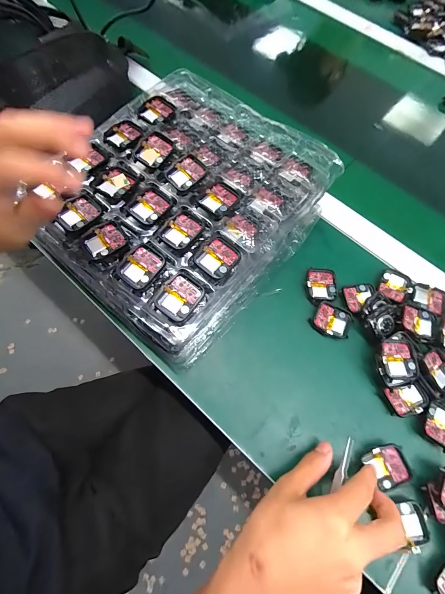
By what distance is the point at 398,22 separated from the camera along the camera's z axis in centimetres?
59.4

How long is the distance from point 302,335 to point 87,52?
1.517 feet

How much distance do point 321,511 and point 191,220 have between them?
0.936 feet

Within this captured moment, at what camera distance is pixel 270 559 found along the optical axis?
8.57 inches

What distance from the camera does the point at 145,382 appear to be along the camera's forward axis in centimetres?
45.3

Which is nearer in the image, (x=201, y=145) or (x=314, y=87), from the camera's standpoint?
(x=201, y=145)

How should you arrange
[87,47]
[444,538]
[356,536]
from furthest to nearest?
[87,47], [444,538], [356,536]

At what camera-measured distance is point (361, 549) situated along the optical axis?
214 mm

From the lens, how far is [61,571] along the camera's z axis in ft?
1.074

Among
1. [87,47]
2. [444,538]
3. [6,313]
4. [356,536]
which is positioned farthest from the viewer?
[6,313]

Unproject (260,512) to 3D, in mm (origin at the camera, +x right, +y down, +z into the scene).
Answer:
(32, 184, 240)

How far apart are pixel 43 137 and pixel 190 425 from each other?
0.383 m

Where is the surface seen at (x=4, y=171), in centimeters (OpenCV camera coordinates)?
(-14.5, -8.3, 18.6)

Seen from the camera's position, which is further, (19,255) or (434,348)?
(19,255)

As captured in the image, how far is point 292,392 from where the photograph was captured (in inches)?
12.62

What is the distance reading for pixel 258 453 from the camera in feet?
0.958

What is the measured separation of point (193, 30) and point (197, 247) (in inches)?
35.75

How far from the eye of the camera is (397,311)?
1.094 ft

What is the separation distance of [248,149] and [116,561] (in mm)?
535

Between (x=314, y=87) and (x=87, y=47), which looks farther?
(x=314, y=87)

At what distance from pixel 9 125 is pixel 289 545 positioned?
1.199 ft

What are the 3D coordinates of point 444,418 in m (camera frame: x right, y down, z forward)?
(0.239, 0.130, 0.301)

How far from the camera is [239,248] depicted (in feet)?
0.955
